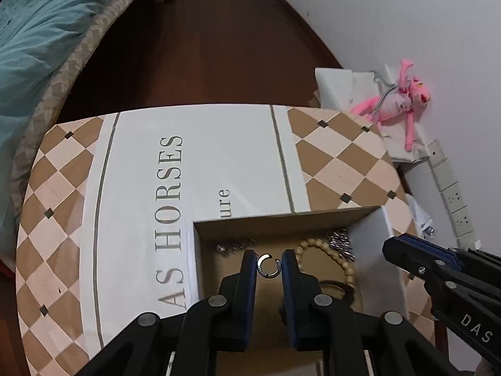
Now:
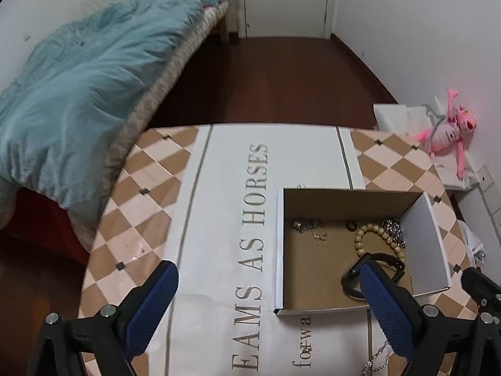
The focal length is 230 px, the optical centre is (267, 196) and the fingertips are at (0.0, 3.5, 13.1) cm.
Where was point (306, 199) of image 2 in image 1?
[226, 226]
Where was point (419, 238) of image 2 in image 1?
[372, 256]
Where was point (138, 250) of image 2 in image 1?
[55, 291]
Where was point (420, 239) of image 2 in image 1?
[373, 258]
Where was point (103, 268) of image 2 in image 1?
[31, 312]
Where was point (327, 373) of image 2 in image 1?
out of view
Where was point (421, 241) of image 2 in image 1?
[374, 260]
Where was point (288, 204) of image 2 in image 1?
[202, 233]
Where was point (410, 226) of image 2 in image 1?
[361, 239]
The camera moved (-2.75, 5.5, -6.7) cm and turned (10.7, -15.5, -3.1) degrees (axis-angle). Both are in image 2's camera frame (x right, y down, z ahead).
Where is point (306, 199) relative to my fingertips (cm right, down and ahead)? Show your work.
Same point in image 1: (226, 226)
Lens distortion: small
With the camera's turn undone = (226, 226) rotated by (-10.7, 15.5, 3.1) degrees = (286, 270)
Disparity in y = 270 - 199 = 71 px
Pixels from centre = 270 - 196 = 74 px
Depth = (focal length * move down - pixels from centre * move ahead) / disparity = (230 * 5.5 - 74 * (-6.7)) / 71 = (1265 - (-495.8)) / 71 = 1760.8 / 71 = 24.8 cm
Right of the camera = (x - centre x) * depth / focal length = (306 - 267) * 24.8 / 230 = 4.2 cm
Down from the camera = (y - centre y) * depth / focal length = (199 - 196) * 24.8 / 230 = 0.3 cm
From the fingertips = (right, down, depth) - fingertips = (4.2, 0.3, 24.8) - (0.0, 3.5, 13.1) = (4.2, -3.2, 11.7) cm
Would closing now pinch that exact spot? no
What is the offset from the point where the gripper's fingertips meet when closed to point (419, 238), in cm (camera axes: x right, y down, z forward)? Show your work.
Same point in image 1: (372, 256)
Lens distortion: noticeable, but triangulation still works here
With the camera's turn undone = (372, 256) rotated by (-10.7, 15.5, 3.1) degrees = (468, 332)
Disparity in y = 332 - 238 = 94 px
Pixels from centre = 332 - 196 = 136 px
Depth = (focal length * move down - pixels from centre * move ahead) / disparity = (230 * 5.5 - 136 * (-6.7)) / 94 = (1265 - (-911.2)) / 94 = 2176.2 / 94 = 23.2 cm
Right of the camera ≈ 18.5 cm
Down from the camera ≈ 5.1 cm
From the fingertips = (right, down, depth) - fingertips = (18.5, 5.1, 23.2) - (0.0, 3.5, 13.1) = (18.5, 1.6, 10.1) cm
Would closing now pinch that exact spot? no
